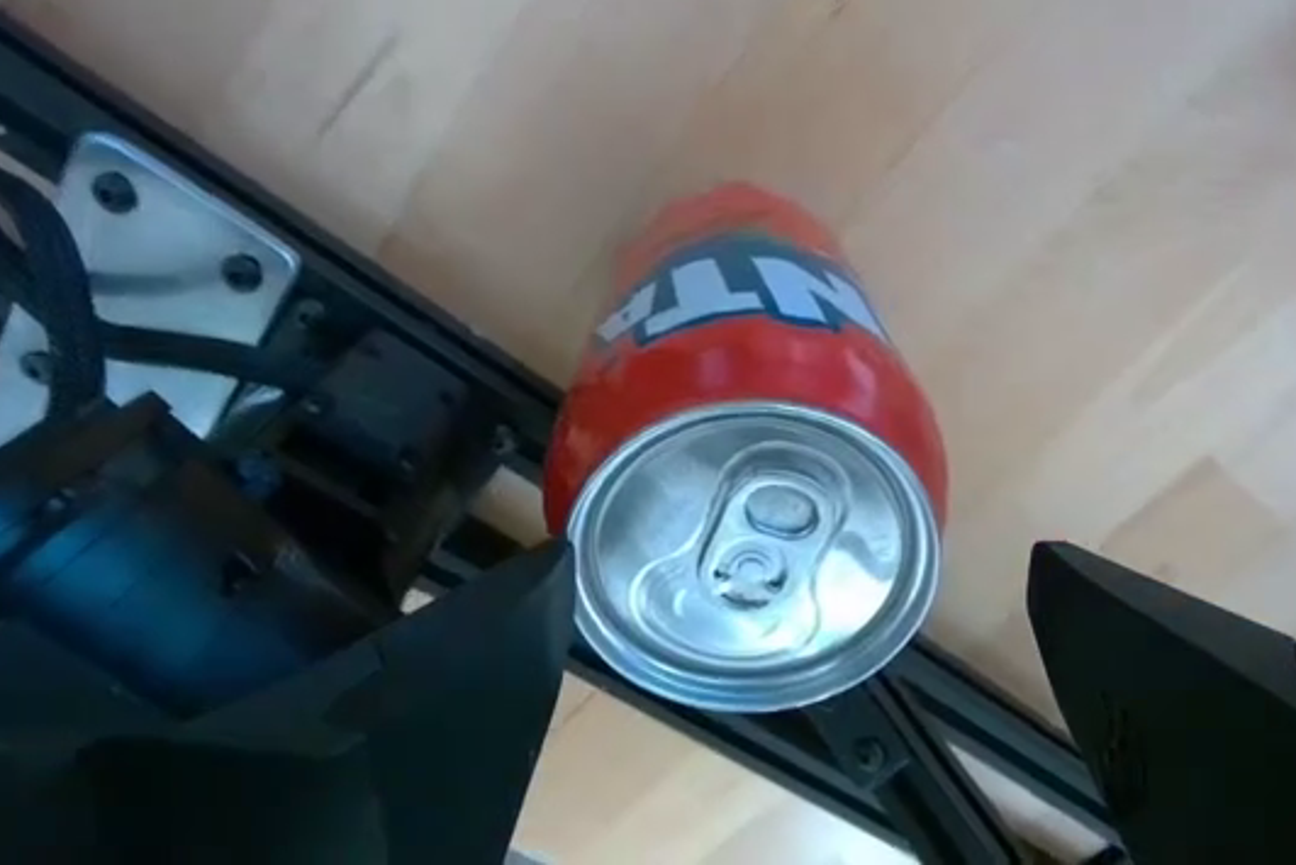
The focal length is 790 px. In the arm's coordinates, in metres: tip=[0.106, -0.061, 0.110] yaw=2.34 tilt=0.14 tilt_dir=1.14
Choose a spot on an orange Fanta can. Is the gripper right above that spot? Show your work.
Orange Fanta can: pixel (749, 537)
Going straight down, the gripper lands at: (794, 552)
Gap right in the picture ≈ -0.006 m
Gap up in the picture ≈ 0.003 m
Picture right, in the arm's axes = (cos(yaw), sin(yaw)) = (cos(2.34), sin(2.34)) = (-0.696, 0.718)
Picture up, in the arm's axes = (-sin(yaw), cos(yaw)) = (-0.718, -0.696)
Move = gap right × picture right + gap up × picture up = -0.006 × (-0.696, 0.718) + 0.003 × (-0.718, -0.696) = (0.002, -0.006) m
Goal = tip + move = (0.106, -0.061) + (0.002, -0.006) = (0.108, -0.067) m
Length of the move = √(0.002² + (-0.006)²) = 0.006 m
Lined up (within 0.02 m)? 0.006 < 0.02, so yes
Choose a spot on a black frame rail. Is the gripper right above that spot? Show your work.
Black frame rail: pixel (308, 259)
Going straight down, the gripper lands at: (794, 552)
Gap right in the picture ≈ -0.107 m
Gap up in the picture ≈ 0.017 m
Picture right, in the arm's axes = (cos(yaw), sin(yaw)) = (cos(2.34), sin(2.34)) = (-0.696, 0.718)
Picture up, in the arm's axes = (-sin(yaw), cos(yaw)) = (-0.718, -0.696)
Move = gap right × picture right + gap up × picture up = -0.107 × (-0.696, 0.718) + 0.017 × (-0.718, -0.696) = (0.062, -0.089) m
Goal = tip + move = (0.106, -0.061) + (0.062, -0.089) = (0.168, -0.150) m
Length of the move = √(0.062² + (-0.089)²) = 0.108 m
Lined up (within 0.02 m)? 0.108 ≥ 0.02, so no
